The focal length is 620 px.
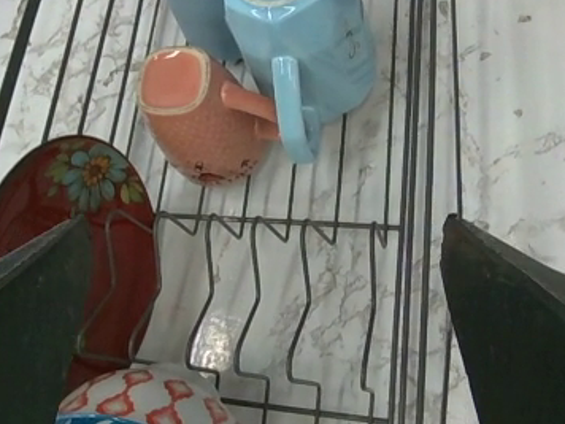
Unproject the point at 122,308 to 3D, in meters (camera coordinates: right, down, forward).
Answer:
(-0.098, 0.059, 0.388)

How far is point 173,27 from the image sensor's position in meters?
0.48

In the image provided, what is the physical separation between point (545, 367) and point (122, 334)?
1.074ft

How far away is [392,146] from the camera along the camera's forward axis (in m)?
0.42

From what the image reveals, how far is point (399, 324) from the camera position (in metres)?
0.38

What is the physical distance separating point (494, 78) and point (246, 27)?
0.19 m

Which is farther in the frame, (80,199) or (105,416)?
(80,199)

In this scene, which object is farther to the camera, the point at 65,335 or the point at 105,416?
the point at 105,416

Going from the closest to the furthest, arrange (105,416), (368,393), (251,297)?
(105,416)
(368,393)
(251,297)

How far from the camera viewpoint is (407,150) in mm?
409

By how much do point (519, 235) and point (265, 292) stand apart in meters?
0.16

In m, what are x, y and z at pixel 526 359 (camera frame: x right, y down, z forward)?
(0.039, 0.024, 0.103)

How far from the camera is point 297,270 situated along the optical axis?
40.6 cm

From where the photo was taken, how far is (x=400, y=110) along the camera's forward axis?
1.386 feet

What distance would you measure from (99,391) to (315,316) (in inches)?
5.85

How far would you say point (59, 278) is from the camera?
12.9 cm

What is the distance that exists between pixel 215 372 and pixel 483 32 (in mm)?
287

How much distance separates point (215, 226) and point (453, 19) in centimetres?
21.1

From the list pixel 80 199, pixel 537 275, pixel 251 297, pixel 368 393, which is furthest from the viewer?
pixel 251 297

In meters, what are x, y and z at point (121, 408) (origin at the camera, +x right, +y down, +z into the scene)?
(-0.071, 0.086, 0.281)

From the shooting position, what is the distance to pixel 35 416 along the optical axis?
118mm

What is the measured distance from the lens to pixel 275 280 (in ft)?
1.34
